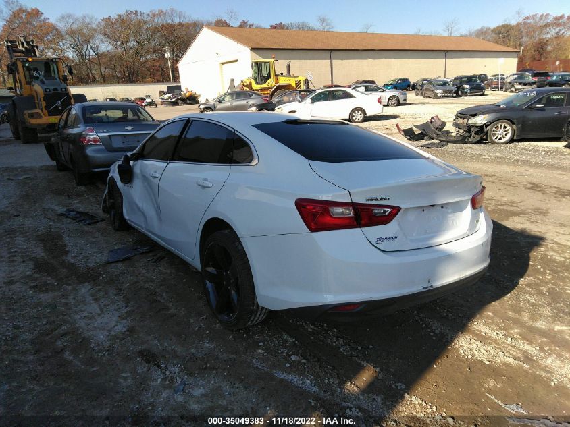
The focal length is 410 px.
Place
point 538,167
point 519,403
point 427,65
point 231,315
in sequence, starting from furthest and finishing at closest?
point 427,65 > point 538,167 > point 231,315 > point 519,403

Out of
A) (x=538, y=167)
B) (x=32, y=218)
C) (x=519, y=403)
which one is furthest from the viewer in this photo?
(x=538, y=167)

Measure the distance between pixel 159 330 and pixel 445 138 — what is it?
11298 mm

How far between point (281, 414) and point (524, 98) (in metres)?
12.4

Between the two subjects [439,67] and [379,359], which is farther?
[439,67]

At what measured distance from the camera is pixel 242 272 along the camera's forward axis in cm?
280

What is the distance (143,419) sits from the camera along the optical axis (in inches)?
90.9

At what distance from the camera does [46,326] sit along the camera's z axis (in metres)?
3.28

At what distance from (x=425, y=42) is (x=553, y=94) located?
53691 millimetres

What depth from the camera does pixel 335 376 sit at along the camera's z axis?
8.59ft

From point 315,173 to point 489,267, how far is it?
255cm

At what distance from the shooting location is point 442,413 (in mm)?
2311

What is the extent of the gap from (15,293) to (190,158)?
7.04 feet

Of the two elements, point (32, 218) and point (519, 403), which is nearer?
point (519, 403)

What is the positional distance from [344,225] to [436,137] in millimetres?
11246

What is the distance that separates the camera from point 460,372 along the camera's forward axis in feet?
8.67

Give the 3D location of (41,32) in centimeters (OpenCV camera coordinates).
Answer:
(-4041, -3005, 6765)

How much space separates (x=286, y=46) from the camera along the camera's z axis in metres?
44.2

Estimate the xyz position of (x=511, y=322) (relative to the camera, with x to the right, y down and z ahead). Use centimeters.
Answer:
(176, 85, 318)

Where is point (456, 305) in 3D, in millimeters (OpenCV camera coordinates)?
(1449, 780, 3439)

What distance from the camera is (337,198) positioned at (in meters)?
2.35

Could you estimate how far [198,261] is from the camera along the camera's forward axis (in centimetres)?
340

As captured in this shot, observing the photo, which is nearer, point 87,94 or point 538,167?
point 538,167
